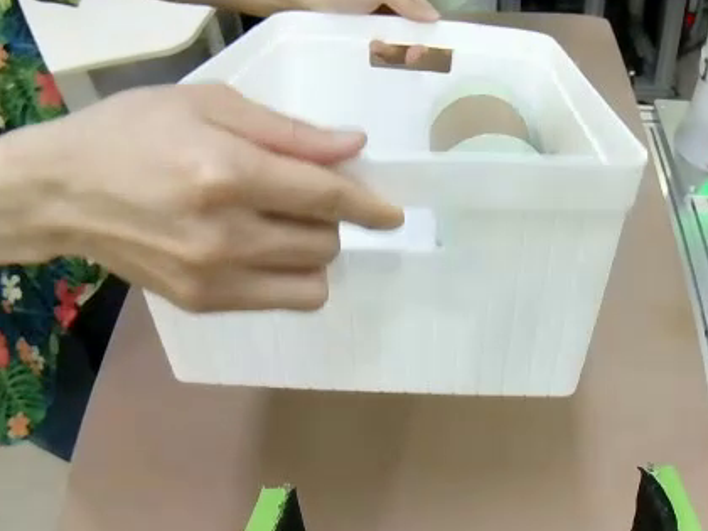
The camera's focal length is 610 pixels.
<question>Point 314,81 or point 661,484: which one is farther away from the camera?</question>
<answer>point 314,81</answer>
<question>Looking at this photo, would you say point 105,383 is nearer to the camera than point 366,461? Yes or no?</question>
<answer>no</answer>
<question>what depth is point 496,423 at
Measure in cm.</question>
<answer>50.1cm</answer>
